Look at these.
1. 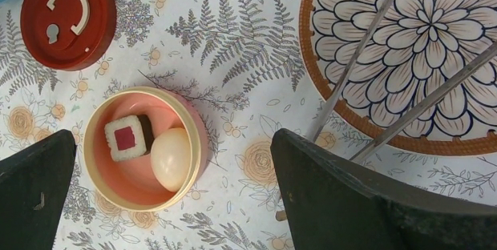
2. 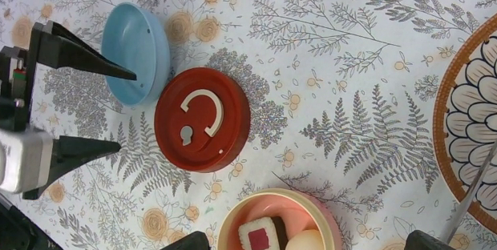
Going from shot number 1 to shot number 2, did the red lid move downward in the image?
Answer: Yes.
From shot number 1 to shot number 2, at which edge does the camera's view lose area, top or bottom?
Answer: Bottom.
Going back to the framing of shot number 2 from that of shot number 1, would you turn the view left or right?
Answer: Left.
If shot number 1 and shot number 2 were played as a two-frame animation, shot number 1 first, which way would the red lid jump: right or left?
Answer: Right.
